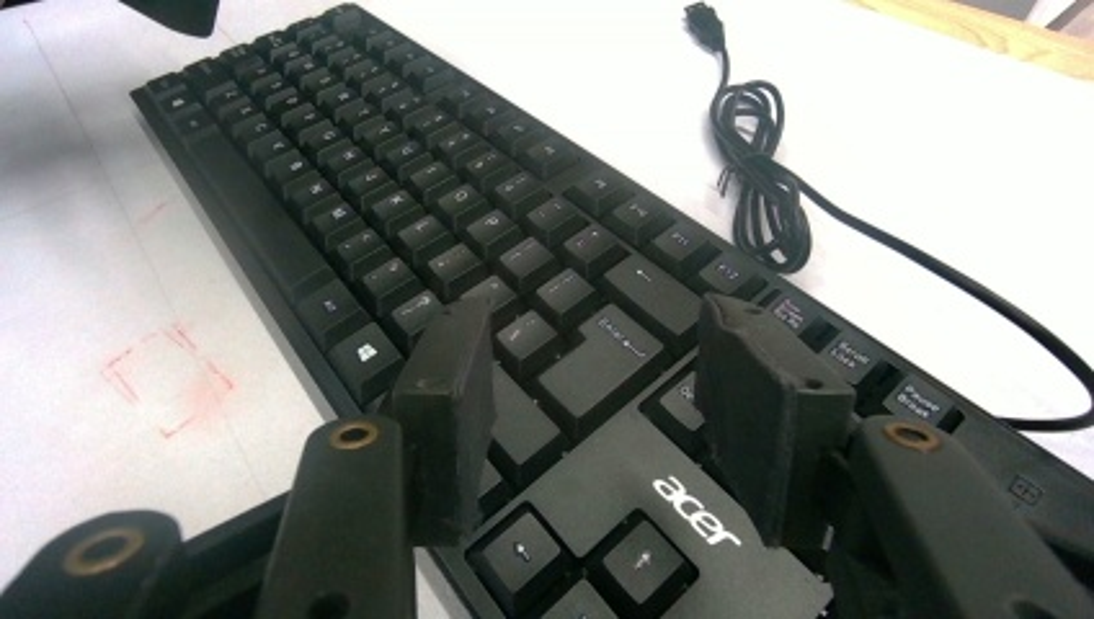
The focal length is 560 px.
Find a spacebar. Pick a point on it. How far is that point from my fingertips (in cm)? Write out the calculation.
Where the fingertips would meet: at (590, 351), depth ~ 11.2 cm
Spacebar: at (295, 264), depth ~ 18.7 cm
Ahead = object depth - fingertip depth = 18.7 - 11.2 = 7.5 cm
Right of the fingertips ~ -9.3 cm
Down from the fingertips ~ -2.4 cm
Straight-line distance = sqrt(ahead**2 + right**2 + down**2) = sqrt(7.5**2 + (-9.3)**2 + (-2.4)**2) = 12.2 cm
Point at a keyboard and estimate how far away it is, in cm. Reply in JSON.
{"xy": [396, 199], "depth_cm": 20.2}
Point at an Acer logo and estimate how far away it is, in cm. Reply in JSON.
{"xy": [669, 488], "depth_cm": 13.6}
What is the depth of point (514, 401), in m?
0.15
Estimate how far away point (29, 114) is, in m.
0.29
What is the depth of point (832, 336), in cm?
15.7
